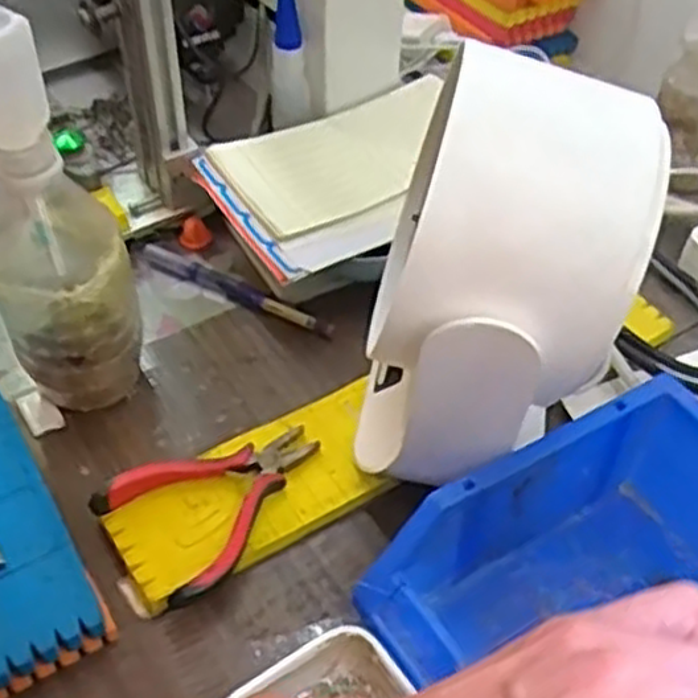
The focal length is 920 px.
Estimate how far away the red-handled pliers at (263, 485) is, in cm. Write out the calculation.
Opposite edges: (88, 506), (318, 442)
Physical span across the line of sight ≈ 12.2 cm
Apparent span = √((318 − 88)² + (506 − 442)²) = 239 px
Depth = focal length × physical span ÷ apparent span = 920 × 12.2 ÷ 239 = 47.0 cm
